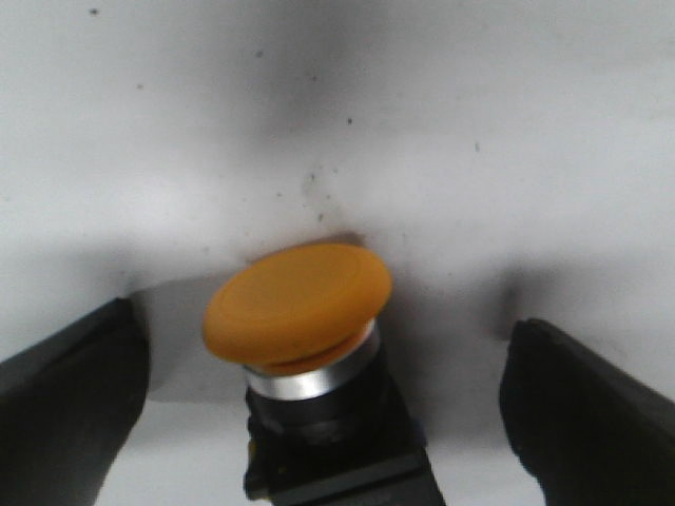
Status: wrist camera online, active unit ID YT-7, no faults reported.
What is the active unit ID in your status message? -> The active unit ID is YT-7.
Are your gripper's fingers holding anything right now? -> No, the dark fingers are apart and don't appear to be holding anything.
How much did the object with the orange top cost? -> I can't tell its cost from the photo.
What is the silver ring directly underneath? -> The silver ring is directly under the orange rounded cap.
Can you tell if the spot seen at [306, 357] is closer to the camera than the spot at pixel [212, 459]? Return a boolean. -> True
